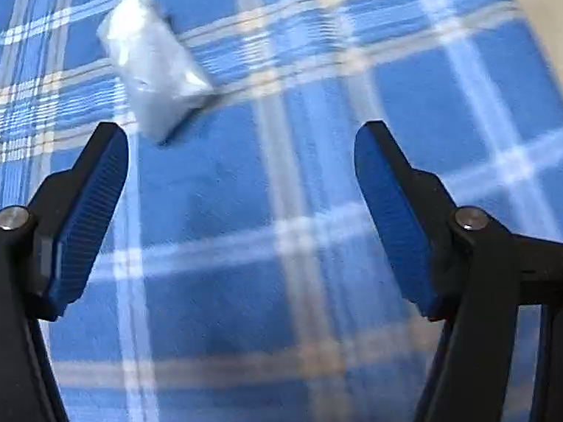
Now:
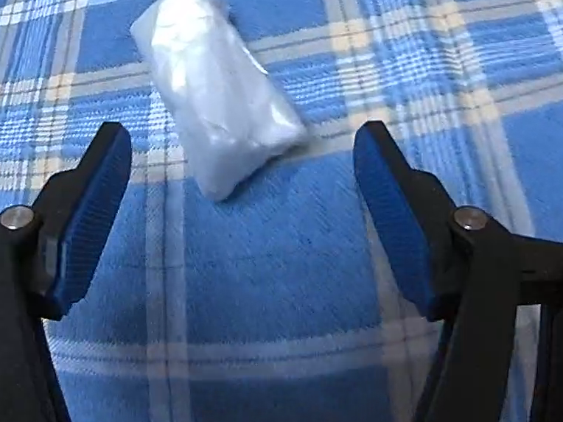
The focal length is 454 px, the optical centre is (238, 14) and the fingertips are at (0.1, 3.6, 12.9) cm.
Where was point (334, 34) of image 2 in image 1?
[242, 20]
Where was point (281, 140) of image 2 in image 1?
[193, 94]
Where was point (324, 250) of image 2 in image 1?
[231, 172]
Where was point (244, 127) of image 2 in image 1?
[165, 87]
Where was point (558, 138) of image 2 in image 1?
[421, 81]
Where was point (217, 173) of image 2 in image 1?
[152, 122]
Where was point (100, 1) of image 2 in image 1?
[79, 17]
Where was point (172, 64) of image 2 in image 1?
[120, 50]
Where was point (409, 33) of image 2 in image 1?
[298, 12]
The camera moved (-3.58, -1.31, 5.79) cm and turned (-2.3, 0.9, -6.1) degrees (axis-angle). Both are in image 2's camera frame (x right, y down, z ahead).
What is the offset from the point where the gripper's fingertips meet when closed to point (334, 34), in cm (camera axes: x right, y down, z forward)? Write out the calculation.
Same point in image 1: (242, 20)
Lens distortion: small
With the camera's turn undone = (242, 20) rotated by (2.3, -0.9, 6.1) degrees = (235, 2)
Disparity in x = 235 - 334 = -99 px
Pixels from centre = 235 - 238 = -3 px
Depth = (focal length * move right - pixels from centre * move ahead) / disparity = (454 * (-3.58) - (-3) * 5.79) / (-99) = (-1625.32 - (-17.37)) / (-99) = -1607.95 / (-99) = 16.2 cm
Right of the camera = (x - centre x) * depth / focal length = (334 - 238) * 16.2 / 454 = 3.4 cm
Down from the camera = (y - centre y) * depth / focal length = (34 - 14) * 16.2 / 454 = 0.7 cm
From the fingertips = (right, down, depth) - fingertips = (3.4, 0.7, 16.2) - (0.1, 3.6, 12.9) = (3.3, -2.9, 3.3) cm
If I closed now, would that point be between the fingertips? no
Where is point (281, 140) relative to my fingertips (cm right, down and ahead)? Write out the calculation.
Same point in image 1: (193, 94)
Lens distortion: small
With the camera's turn undone = (193, 94) rotated by (2.3, -0.9, 6.1) degrees = (179, 70)
Disparity in x = 179 - 281 = -102 px
Pixels from centre = 179 - 238 = -59 px
Depth = (focal length * move right - pixels from centre * move ahead) / disparity = (454 * (-3.58) - (-59) * 5.79) / (-102) = (-1625.32 - (-341.61)) / (-102) = -1283.71 / (-102) = 12.6 cm
Right of the camera = (x - centre x) * depth / focal length = (281 - 238) * 12.6 / 454 = 1.2 cm
Down from the camera = (y - centre y) * depth / focal length = (140 - 14) * 12.6 / 454 = 3.5 cm
From the fingertips = (right, down, depth) - fingertips = (1.2, 3.5, 12.6) - (0.1, 3.6, 12.9) = (1.1, -0.1, -0.3) cm
If I closed now, would that point be between the fingertips? yes
